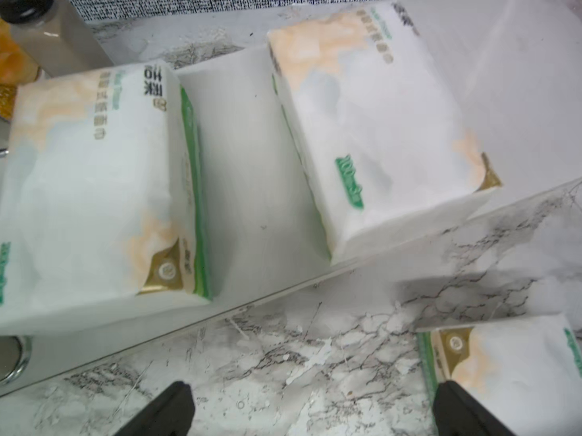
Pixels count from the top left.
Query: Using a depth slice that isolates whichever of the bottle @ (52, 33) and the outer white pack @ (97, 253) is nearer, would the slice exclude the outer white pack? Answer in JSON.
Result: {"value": "no"}
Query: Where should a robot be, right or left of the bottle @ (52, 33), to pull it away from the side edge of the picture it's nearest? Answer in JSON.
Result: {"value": "right"}
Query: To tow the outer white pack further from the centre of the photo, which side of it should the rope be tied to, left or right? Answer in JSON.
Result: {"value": "left"}
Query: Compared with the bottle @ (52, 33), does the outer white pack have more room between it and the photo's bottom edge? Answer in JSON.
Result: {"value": "no"}
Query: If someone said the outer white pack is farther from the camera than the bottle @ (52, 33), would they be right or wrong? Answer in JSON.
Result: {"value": "wrong"}
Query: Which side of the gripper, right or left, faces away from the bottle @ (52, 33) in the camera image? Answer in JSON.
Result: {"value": "right"}
